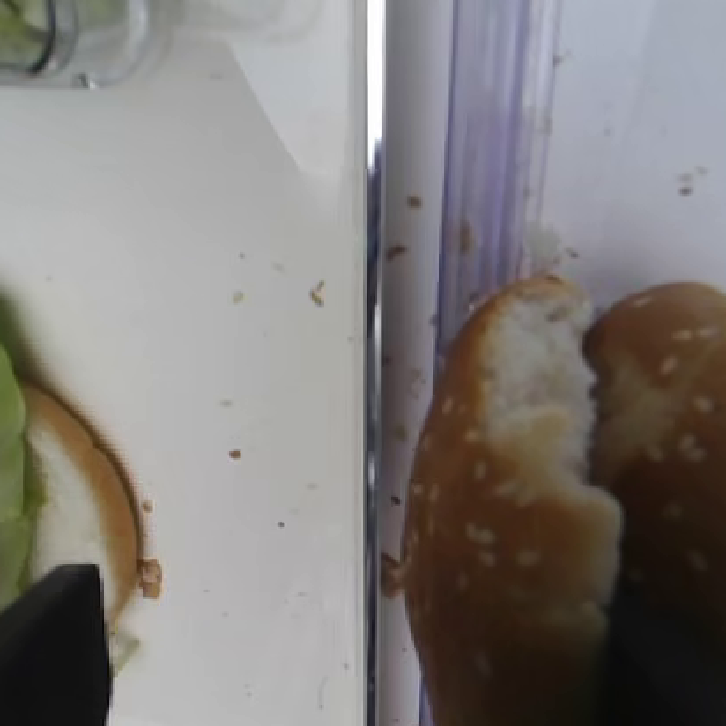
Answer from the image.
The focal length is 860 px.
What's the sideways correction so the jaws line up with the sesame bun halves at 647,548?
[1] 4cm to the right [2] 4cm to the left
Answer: 1
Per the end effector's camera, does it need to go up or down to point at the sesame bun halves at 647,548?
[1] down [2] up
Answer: 2
